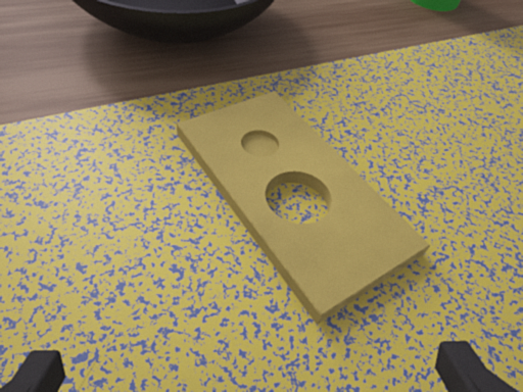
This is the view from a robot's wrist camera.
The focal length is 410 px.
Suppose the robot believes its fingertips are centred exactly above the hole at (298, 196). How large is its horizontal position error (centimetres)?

8.3

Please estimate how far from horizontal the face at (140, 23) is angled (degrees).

62

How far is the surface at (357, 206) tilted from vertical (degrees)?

90

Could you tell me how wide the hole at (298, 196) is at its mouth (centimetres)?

2.9

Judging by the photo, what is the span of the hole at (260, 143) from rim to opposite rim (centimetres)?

1.9

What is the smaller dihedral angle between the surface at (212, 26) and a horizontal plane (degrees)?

59

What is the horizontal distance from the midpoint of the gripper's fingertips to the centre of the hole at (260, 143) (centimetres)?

11.2

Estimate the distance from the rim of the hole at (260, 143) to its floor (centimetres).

0.3

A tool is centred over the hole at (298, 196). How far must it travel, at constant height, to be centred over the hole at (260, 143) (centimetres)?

3.6

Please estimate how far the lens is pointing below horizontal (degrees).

51

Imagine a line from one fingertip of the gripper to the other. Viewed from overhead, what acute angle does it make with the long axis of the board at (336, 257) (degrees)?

58

